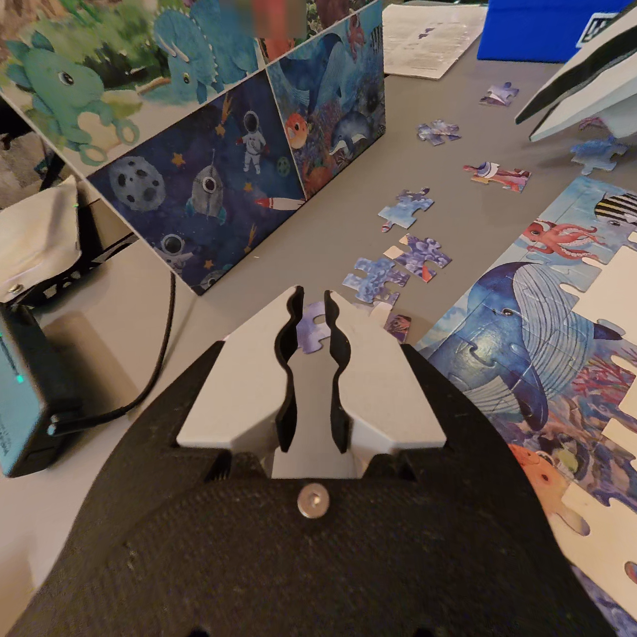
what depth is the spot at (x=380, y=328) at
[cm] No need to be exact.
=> The camera is 10 centimetres from the spot at (x=380, y=328).
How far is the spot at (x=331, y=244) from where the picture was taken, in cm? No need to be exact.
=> Roughly 25 centimetres from the viewpoint.
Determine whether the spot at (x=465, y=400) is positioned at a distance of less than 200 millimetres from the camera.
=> yes
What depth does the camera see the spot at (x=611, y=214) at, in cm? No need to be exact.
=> It's 23 centimetres away.
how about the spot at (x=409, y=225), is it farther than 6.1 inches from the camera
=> yes
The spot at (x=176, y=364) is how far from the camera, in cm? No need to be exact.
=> Estimated at 21 centimetres.
